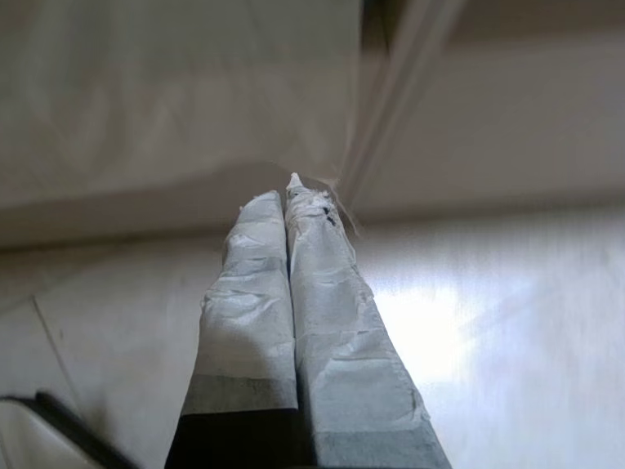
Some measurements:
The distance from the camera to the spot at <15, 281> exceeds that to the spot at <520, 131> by 0.197 meters.
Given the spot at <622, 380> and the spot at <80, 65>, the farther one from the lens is the spot at <622, 380>.
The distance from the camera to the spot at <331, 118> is 0.392 meters.
